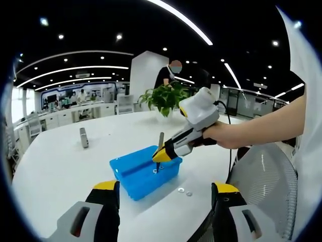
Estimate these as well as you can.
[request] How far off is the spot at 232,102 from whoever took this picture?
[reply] 14.9 feet
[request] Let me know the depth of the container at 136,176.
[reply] 0.9 feet
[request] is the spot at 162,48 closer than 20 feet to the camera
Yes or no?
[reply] yes
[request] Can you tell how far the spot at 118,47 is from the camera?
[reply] 7.7 feet
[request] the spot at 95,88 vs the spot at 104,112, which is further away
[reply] the spot at 95,88
